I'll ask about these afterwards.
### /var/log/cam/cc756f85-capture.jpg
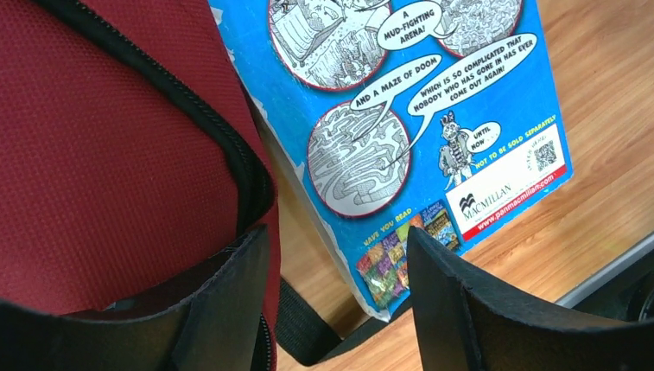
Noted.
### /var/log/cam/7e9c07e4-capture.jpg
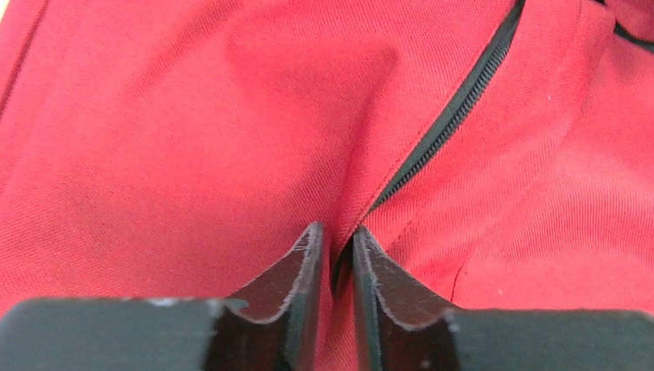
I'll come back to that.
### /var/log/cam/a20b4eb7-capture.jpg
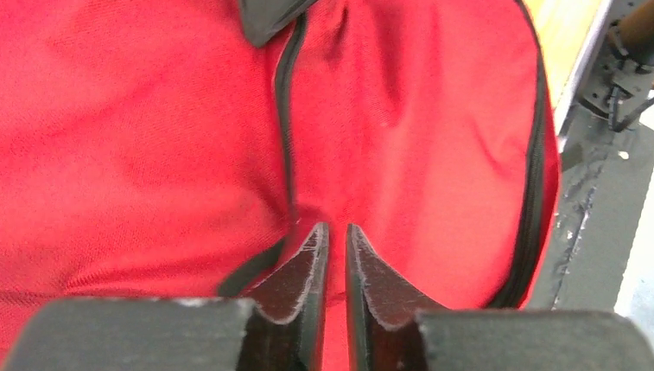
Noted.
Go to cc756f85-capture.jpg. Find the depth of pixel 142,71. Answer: 10.1 centimetres
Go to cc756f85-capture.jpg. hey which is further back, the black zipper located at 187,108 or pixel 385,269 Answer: pixel 385,269
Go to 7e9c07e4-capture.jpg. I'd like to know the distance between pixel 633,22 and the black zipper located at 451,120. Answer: 13.6 centimetres
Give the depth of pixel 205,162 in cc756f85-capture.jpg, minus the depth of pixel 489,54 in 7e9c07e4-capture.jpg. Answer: -2.4 centimetres
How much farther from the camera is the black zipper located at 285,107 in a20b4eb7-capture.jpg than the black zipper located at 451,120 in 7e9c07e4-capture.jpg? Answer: 6.2 centimetres
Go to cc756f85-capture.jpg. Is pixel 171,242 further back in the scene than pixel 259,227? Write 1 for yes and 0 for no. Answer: 0
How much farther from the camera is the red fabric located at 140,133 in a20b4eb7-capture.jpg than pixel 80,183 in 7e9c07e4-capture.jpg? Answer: 2.9 centimetres
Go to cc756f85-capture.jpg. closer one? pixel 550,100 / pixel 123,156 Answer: pixel 123,156
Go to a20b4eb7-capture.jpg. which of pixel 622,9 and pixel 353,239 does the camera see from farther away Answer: pixel 622,9
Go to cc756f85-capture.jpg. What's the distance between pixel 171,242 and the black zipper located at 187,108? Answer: 4.0 centimetres
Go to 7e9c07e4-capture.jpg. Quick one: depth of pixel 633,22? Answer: 18.7 centimetres
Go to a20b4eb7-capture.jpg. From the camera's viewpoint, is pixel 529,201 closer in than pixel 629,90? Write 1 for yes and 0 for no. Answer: 1
